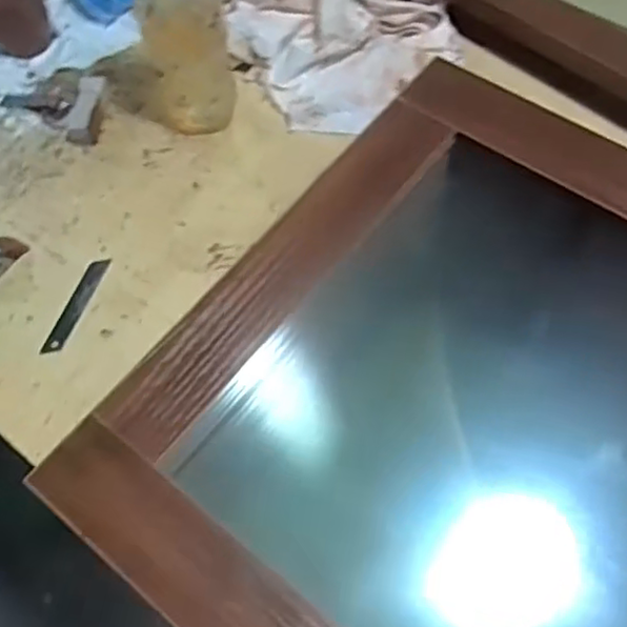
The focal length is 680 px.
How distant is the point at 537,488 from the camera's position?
1.886 feet

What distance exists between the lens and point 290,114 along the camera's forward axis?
682 millimetres

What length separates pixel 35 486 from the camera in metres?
0.314

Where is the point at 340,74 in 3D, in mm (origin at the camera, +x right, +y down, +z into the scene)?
(25, -227, 652)

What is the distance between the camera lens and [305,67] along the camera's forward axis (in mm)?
696

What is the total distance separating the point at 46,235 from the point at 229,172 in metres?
0.182

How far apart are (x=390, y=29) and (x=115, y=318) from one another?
0.400 m

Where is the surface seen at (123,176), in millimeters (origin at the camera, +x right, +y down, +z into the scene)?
(-185, -133, 658)

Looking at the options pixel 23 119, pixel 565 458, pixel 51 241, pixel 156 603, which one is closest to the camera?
pixel 156 603

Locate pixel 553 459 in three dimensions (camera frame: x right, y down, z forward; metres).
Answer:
(0.201, 0.122, 0.569)

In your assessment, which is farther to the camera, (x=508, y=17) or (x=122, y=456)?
(x=508, y=17)

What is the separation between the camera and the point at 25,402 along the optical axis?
548mm

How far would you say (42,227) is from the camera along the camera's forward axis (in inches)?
25.10

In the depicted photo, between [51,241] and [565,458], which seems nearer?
[565,458]

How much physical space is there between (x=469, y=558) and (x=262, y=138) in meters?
0.436

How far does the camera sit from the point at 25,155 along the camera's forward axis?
67.7cm

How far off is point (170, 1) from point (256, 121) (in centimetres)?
15.2

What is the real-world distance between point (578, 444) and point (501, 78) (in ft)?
1.209

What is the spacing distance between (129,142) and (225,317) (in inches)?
15.31

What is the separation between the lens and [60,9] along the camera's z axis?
783 mm

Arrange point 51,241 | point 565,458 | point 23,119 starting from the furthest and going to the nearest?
1. point 23,119
2. point 51,241
3. point 565,458

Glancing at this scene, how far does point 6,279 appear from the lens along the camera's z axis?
610mm
